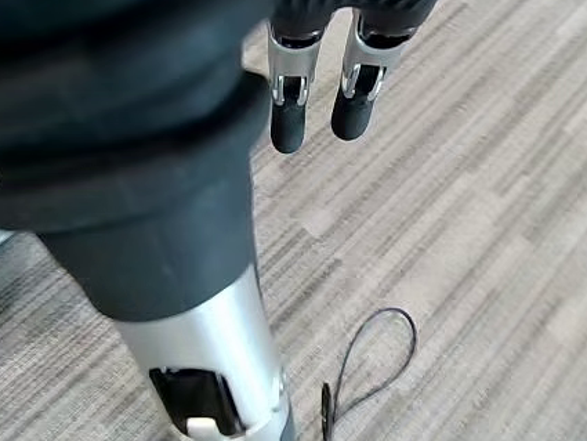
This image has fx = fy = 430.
Q1. Out of the point at (392, 405) and the point at (345, 133), which one is the farther away?
A1. The point at (392, 405)

Q2. Distance from the point at (68, 133) to the point at (392, 405) (millimetres)? No need to be exact.
A2. 575 millimeters

Q3. Estimate how far from the lens the point at (68, 133) is. [millimetres] No need to be exact.
A3. 75 millimeters

Q4. Quick one: the point at (192, 25) nearer the lens than the point at (10, 300)? Write 1 for yes and 0 for no.
A4. 1

Q5. Tell me how far into the scene the point at (133, 411) sits, measured from the camera. [millimetres] No need to be exact.
A5. 486 millimeters

Q6. Would you say the point at (229, 28) lies more than 200 millimeters from where the camera is? Write 1 for yes and 0 for no.
A6. 0

Q7. Distance, the point at (345, 133) to the point at (10, 300) (millimetres)? No need to be exact.
A7. 522 millimeters

Q8. Please give distance of the point at (229, 28) from the point at (133, 411). [millimetres] No need to be exact.
A8. 517 millimeters

